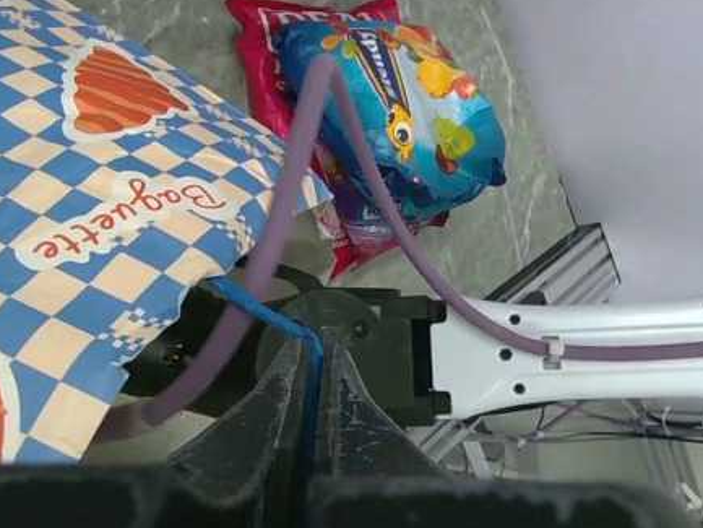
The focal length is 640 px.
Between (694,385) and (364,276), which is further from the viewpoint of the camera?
(364,276)

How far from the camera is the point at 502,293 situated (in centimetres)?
73.3

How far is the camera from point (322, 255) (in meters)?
0.53

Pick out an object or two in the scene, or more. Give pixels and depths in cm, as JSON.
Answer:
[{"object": "red packet", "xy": [276, 23], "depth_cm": 50.8}]

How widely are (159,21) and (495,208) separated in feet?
1.39

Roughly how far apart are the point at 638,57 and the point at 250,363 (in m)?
0.72

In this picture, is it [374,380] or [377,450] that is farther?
[374,380]

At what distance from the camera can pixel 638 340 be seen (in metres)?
0.30

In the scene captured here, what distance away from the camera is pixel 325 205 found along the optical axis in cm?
52.6

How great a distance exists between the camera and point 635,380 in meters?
0.30

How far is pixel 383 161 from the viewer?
45.7cm

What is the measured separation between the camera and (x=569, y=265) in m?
0.83

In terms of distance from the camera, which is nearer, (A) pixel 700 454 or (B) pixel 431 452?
(B) pixel 431 452

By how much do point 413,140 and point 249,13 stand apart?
166 mm

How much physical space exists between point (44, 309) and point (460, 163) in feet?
1.37

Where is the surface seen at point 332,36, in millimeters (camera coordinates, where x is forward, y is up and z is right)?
(487, 173, -15)

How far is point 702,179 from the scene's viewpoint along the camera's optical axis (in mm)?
776

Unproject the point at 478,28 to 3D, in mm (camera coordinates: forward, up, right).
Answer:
(773, 284, 153)
